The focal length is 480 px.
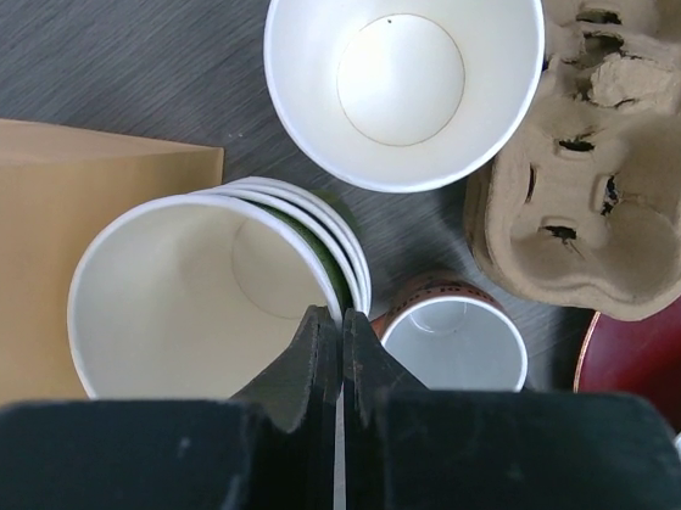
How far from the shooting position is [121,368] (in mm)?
162

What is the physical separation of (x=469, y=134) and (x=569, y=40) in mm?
69

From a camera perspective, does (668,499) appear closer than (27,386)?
Yes

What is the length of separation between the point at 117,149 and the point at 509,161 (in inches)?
6.65

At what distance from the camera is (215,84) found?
28.8cm

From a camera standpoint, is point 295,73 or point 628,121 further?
point 628,121

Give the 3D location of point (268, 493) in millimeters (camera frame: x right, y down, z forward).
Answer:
(-6, 21, 41)

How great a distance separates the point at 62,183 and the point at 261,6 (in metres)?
0.178

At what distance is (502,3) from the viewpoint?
0.155 meters

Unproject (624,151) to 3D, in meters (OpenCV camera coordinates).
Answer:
(0.144, -0.052, 0.238)

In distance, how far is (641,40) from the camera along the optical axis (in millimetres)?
193

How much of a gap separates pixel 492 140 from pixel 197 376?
13.4 centimetres

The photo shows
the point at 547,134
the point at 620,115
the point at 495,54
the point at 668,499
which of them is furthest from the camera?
the point at 547,134

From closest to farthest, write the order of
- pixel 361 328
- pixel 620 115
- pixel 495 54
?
pixel 361 328 < pixel 495 54 < pixel 620 115

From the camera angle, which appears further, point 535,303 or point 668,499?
point 535,303

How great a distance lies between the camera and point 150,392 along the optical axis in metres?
0.165

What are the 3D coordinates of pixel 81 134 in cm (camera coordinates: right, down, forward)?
(-13.7, -6.4, 25.2)

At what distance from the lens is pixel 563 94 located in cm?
20.1

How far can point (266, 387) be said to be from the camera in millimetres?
84

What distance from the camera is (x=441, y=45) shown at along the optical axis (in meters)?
0.220

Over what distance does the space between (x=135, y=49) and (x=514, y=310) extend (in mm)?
283

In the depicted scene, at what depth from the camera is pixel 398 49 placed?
227mm
